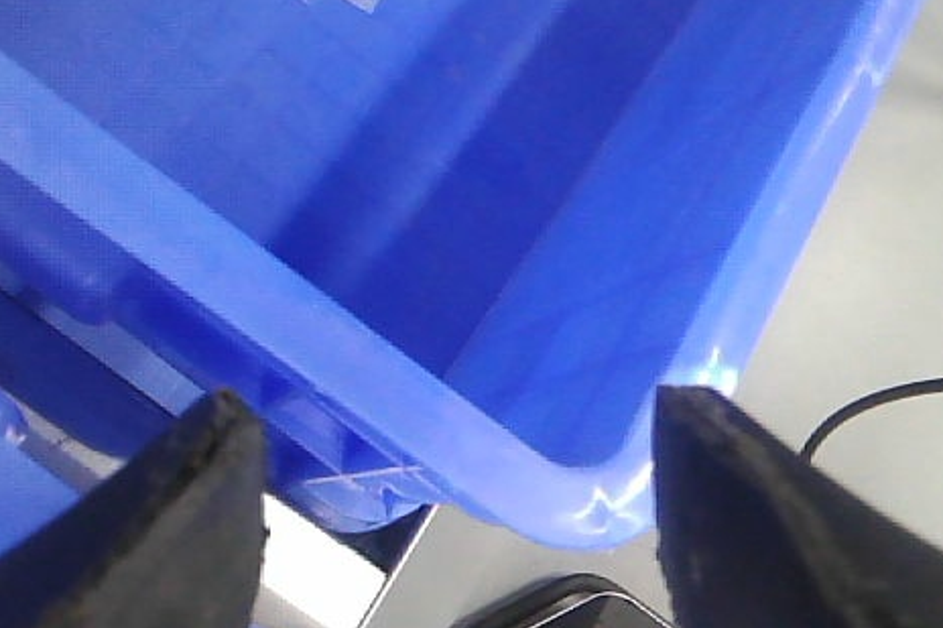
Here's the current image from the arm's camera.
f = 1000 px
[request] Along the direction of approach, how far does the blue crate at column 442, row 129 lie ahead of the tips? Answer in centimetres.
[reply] 27.9 cm.
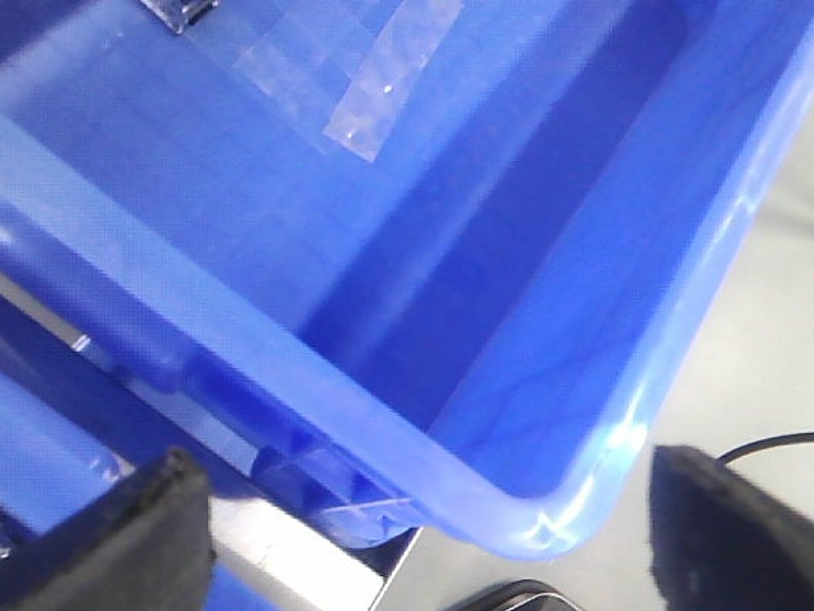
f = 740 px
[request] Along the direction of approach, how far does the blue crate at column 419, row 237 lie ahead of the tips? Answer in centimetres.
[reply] 28.2 cm.
